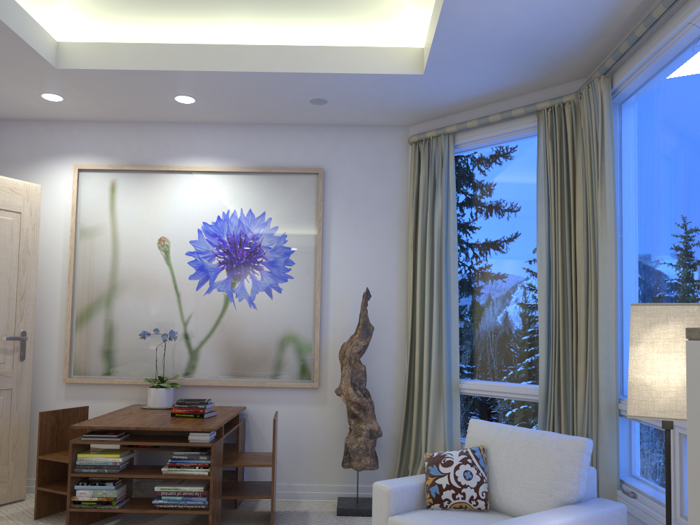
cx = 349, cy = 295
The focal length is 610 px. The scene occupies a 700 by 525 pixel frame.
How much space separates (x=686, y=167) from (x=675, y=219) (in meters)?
0.21

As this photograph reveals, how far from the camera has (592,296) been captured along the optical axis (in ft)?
9.87

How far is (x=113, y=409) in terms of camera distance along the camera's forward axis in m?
4.00

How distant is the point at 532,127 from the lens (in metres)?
3.48

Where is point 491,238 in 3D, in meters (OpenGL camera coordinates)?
(0.86, 0.34, -3.70)

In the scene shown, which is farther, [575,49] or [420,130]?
[420,130]

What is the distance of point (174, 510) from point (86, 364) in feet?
4.69

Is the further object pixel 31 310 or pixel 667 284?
pixel 31 310

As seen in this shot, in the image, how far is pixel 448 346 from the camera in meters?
3.71

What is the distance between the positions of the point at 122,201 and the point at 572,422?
3.12 m

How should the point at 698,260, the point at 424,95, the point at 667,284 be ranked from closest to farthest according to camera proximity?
the point at 698,260 < the point at 667,284 < the point at 424,95

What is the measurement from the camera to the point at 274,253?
405cm

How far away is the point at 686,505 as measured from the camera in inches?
88.8

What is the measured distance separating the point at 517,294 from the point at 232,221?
74.9 inches

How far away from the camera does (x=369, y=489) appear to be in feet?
13.0

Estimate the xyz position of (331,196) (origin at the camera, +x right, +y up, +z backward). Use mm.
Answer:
(-127, 663, -4077)

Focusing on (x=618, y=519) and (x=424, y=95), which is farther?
(x=424, y=95)

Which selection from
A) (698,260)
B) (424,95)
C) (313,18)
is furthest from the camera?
(424,95)

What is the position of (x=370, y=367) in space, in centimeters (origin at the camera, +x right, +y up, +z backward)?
(14, -48, -401)

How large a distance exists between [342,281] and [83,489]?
195 cm

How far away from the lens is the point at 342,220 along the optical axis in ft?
13.3

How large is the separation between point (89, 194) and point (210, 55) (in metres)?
1.42

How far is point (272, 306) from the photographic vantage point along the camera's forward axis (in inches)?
158
